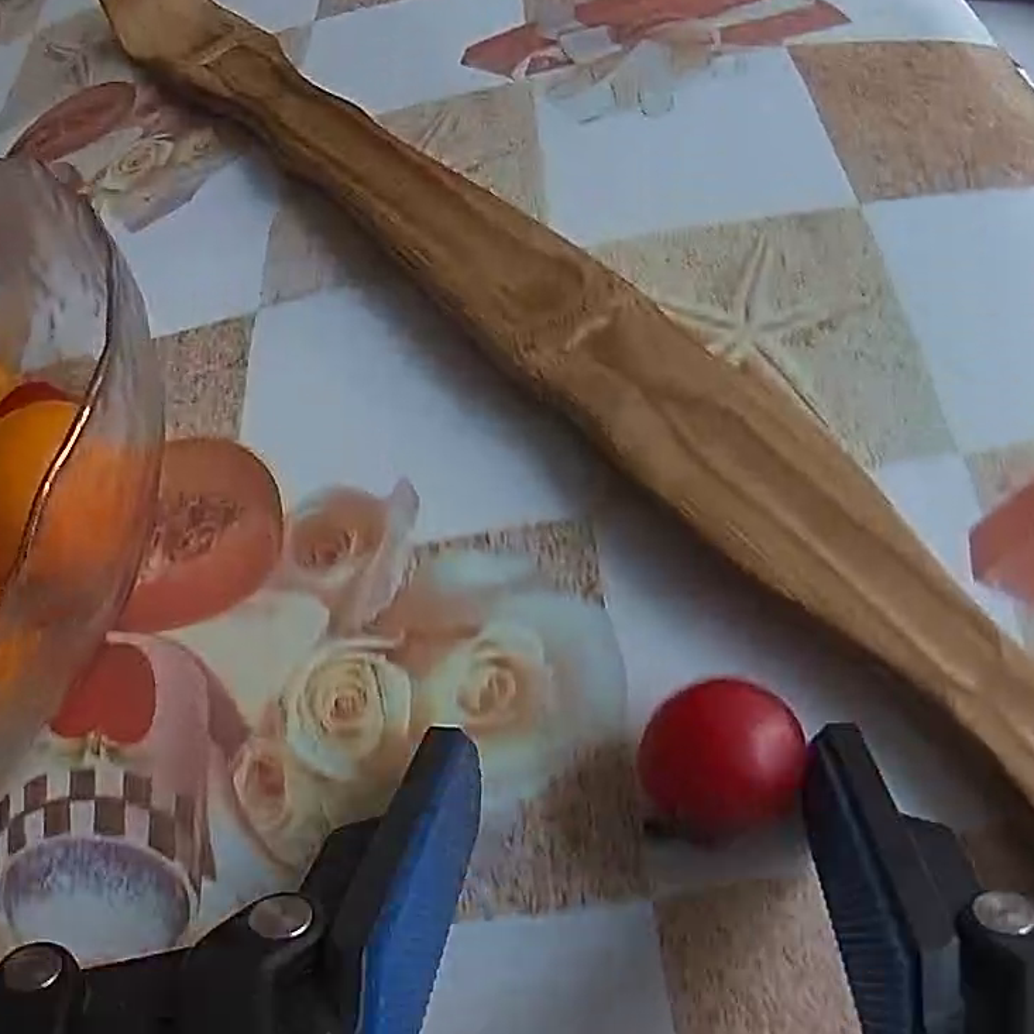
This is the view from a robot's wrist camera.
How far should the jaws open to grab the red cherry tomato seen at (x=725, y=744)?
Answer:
The red cherry tomato seen at (x=725, y=744): about 0.02 metres.
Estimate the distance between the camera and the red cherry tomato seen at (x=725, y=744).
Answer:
I'd estimate 0.11 metres.
